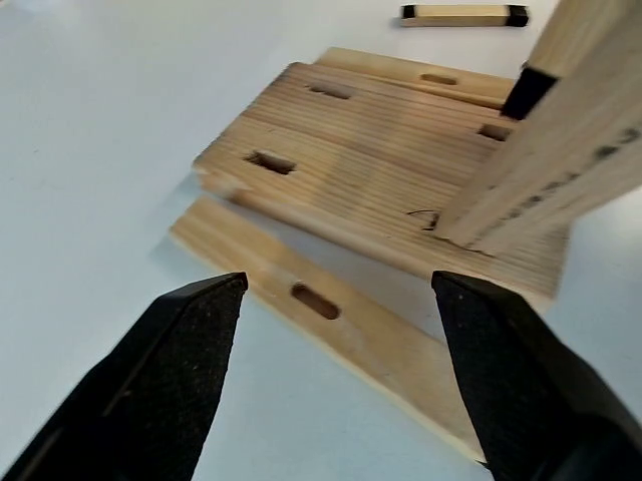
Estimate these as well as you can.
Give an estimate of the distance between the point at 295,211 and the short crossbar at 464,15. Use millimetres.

296 mm

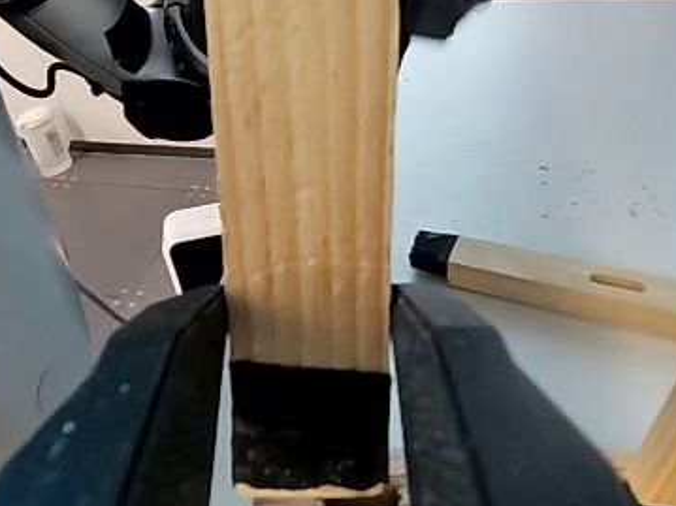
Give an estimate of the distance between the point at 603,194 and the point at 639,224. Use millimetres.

40 mm

